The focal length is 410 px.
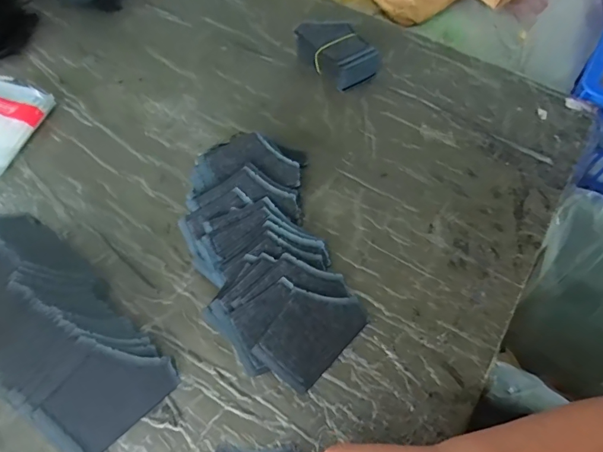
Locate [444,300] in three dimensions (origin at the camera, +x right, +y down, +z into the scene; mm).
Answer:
(148, 77, 423)

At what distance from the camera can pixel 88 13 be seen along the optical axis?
0.654 meters

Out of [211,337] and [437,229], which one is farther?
[437,229]

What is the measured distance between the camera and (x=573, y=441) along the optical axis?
0.910 ft

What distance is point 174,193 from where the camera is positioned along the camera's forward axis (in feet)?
1.612

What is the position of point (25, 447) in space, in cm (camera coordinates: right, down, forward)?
(-23.9, 19.2, 35.4)

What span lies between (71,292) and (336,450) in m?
0.282

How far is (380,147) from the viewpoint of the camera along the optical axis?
53.1cm

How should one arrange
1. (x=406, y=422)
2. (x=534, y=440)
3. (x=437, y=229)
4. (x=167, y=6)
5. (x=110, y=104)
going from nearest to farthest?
(x=534, y=440) → (x=406, y=422) → (x=437, y=229) → (x=110, y=104) → (x=167, y=6)

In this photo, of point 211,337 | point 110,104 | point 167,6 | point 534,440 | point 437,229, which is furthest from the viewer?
point 167,6

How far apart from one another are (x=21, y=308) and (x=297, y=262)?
253 millimetres

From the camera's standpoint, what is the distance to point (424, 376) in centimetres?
38.3

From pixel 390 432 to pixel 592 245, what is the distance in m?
0.497

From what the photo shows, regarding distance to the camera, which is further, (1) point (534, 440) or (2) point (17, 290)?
(2) point (17, 290)

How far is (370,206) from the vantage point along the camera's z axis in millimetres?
482

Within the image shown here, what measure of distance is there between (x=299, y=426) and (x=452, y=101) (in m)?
0.462

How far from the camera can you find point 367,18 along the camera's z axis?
2.106 feet

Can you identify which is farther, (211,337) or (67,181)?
(67,181)

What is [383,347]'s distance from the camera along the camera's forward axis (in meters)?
0.399

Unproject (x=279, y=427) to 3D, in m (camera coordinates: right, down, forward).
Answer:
(-0.020, 0.179, 0.363)

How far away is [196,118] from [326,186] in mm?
205

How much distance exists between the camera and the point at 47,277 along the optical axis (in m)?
0.384

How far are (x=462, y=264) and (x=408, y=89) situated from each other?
0.278 meters
